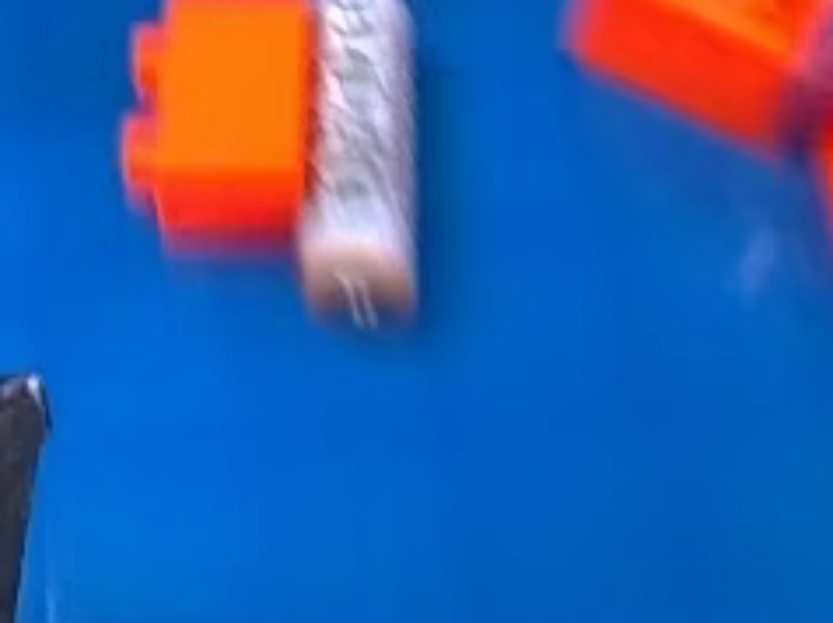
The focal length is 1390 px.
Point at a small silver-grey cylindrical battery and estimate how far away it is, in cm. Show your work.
Location: (362, 215)
Edges: (313, 150), (414, 150)
Apparent size = 414 − 313 = 101 px
True size ≈ 1.3 cm
Distance from the camera = focal length × true size ÷ apparent size = 1390 × 1.3 ÷ 101 = 17.9 cm
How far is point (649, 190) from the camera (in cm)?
18.7
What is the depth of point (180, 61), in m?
0.178
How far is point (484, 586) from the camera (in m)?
0.159
